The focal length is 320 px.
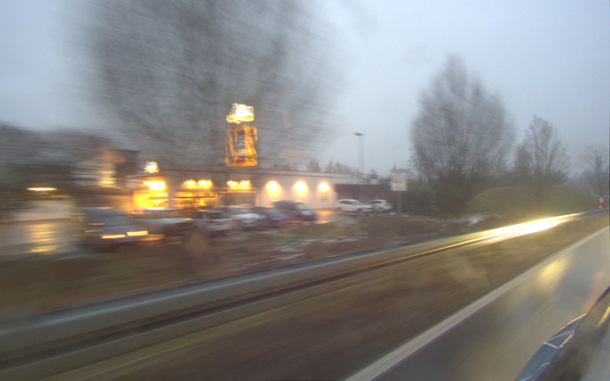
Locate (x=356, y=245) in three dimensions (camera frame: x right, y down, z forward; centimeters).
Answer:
(289, 293, 1641)

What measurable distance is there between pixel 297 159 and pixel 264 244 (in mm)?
12068

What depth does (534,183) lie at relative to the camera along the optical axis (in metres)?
20.7

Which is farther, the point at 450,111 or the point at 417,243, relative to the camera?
the point at 417,243

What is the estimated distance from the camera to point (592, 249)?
8.33 m

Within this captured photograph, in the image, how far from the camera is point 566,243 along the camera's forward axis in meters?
9.38

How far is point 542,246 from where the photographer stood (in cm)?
882

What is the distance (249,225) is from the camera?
829 inches

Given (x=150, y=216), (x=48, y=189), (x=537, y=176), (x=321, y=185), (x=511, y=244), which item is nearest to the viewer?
(x=150, y=216)

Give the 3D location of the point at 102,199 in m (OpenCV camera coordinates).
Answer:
(-7.18, 0.46, 11.43)

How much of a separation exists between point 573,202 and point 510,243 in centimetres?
4923

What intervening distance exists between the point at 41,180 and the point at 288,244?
11596mm

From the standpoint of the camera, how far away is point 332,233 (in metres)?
23.1

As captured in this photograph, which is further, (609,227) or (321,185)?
(321,185)

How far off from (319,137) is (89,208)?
12.4 m

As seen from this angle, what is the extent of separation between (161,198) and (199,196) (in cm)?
81

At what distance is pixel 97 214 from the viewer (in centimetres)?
1142

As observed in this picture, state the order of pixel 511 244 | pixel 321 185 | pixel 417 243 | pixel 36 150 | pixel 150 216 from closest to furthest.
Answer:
pixel 150 216 → pixel 511 244 → pixel 36 150 → pixel 417 243 → pixel 321 185

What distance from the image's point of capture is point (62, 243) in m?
16.1

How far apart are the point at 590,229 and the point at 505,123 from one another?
5608 millimetres

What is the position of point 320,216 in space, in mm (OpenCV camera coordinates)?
(1928, 2862, 31481)

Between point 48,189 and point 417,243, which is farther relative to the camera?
point 417,243

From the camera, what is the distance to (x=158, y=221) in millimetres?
5444
